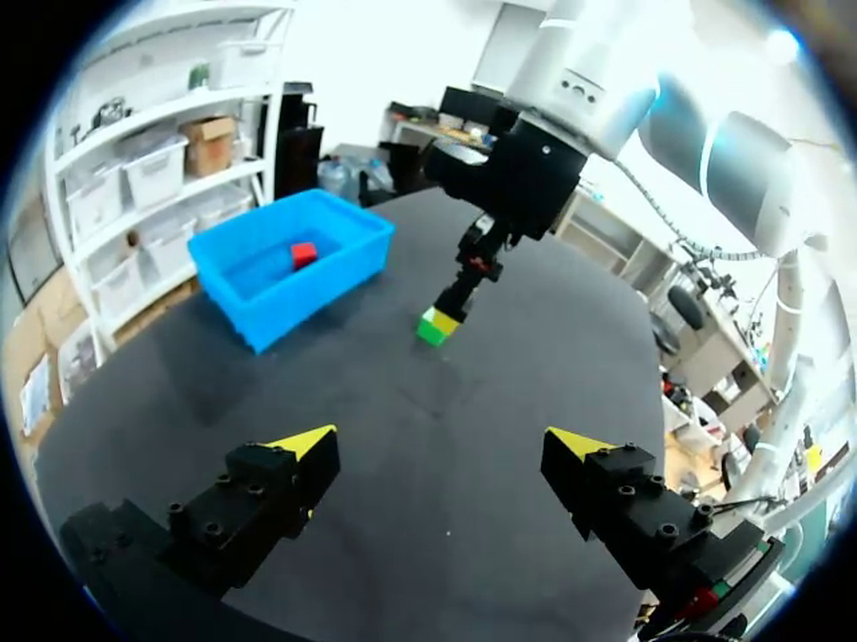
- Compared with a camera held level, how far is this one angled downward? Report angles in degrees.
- 43°
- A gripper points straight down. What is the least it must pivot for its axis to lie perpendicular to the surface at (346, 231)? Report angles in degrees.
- 89°
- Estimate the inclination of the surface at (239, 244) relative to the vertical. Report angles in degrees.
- 4°
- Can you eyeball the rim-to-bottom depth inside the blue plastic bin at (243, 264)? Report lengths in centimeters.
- 7 centimetres
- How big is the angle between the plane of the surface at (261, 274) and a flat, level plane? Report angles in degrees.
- 2°
